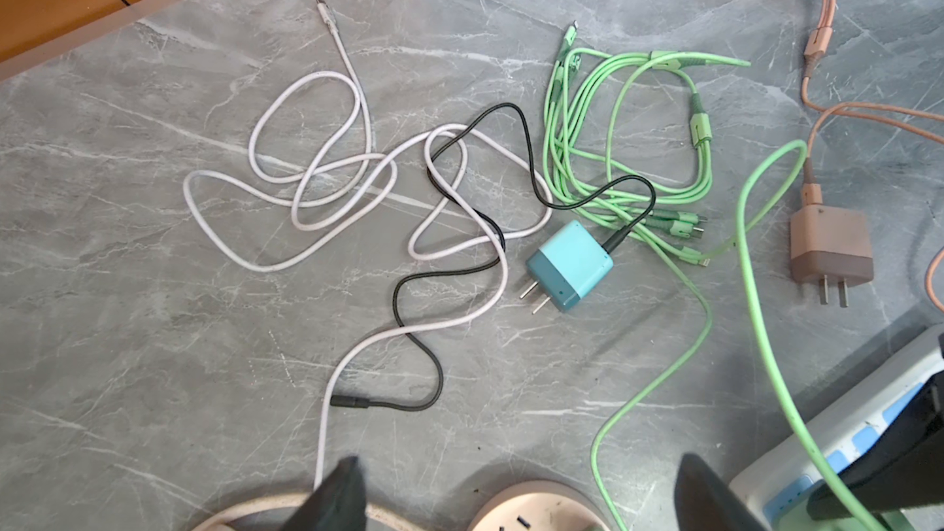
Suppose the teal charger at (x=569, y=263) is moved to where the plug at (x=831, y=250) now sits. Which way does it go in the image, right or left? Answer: right
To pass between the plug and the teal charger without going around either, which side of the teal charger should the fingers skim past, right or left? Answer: right
